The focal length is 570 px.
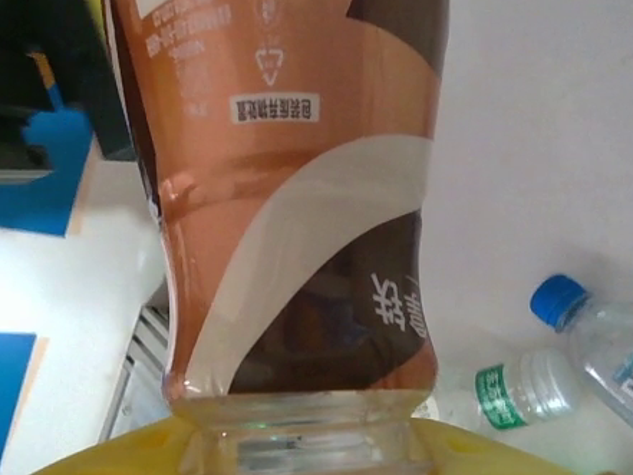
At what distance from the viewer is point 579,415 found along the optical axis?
0.347m

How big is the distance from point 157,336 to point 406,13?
2.225ft

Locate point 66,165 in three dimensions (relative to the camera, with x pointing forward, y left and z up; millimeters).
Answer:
(610, 273, 78)

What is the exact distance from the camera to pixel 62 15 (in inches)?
6.74

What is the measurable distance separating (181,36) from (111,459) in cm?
5.8

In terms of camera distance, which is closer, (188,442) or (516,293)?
(188,442)

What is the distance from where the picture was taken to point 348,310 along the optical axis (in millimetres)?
74

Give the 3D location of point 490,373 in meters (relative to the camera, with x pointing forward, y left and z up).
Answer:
(0.345, -0.106, -0.083)

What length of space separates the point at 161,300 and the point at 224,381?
2.280 feet

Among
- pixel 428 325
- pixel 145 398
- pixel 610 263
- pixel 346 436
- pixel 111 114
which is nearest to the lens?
pixel 346 436

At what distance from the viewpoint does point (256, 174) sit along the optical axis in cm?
7.3

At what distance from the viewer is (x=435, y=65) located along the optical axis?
0.288ft

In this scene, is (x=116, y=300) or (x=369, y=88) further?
(x=116, y=300)

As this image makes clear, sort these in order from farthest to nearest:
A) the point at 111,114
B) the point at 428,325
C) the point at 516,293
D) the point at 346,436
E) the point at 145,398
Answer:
the point at 145,398
the point at 428,325
the point at 516,293
the point at 111,114
the point at 346,436

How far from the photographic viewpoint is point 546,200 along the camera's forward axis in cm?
38.4

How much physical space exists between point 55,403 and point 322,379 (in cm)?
74.1

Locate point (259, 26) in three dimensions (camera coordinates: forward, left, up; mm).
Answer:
(72, 7, 27)

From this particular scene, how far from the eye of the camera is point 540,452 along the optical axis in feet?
1.183

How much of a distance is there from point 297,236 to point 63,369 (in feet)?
2.347

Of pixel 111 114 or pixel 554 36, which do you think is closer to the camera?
pixel 111 114

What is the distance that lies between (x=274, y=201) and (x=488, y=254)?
0.359m

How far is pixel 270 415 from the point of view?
71mm

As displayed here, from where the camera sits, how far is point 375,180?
77 mm
